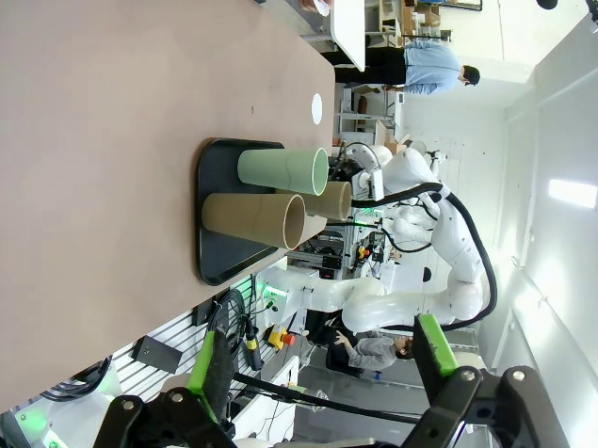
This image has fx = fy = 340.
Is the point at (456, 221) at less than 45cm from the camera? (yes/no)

No.

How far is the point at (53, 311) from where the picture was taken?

About 30.7cm.

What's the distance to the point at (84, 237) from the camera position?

About 34.6cm.

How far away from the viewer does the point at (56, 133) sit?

About 29.0cm.

